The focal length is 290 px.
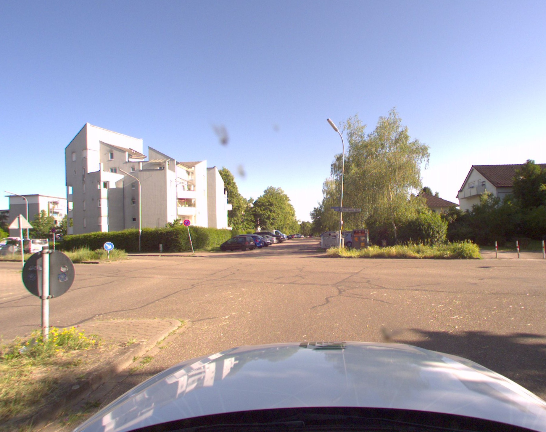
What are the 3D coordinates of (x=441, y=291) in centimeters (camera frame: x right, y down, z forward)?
(418, 185, 647)

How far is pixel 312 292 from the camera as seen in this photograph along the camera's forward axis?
7451 mm

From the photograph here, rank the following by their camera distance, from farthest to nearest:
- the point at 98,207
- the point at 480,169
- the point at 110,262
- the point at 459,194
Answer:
the point at 98,207, the point at 459,194, the point at 480,169, the point at 110,262

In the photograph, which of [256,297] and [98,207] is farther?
[98,207]

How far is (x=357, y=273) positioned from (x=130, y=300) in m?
7.13

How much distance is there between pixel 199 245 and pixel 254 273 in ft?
79.4

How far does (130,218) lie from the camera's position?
51052 millimetres

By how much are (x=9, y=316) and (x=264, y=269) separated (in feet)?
26.4

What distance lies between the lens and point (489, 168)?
36391 mm

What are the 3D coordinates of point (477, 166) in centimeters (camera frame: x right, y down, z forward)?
(2920, -711, 3726)

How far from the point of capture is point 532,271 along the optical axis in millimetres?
8645

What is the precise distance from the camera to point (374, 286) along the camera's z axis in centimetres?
777

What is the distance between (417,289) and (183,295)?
245 inches

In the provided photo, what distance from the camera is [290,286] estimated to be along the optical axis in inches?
336

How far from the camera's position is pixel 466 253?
49.0 ft

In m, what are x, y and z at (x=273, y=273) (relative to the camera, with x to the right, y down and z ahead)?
(0.06, 2.29, 11.56)

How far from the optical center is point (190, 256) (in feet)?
87.7

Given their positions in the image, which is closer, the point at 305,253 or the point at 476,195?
the point at 305,253

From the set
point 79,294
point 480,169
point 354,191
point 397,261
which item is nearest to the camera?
point 79,294

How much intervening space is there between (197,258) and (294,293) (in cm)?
1763

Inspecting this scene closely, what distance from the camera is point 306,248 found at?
2807 centimetres

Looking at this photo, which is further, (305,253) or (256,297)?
(305,253)

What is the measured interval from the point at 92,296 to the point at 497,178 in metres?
42.9
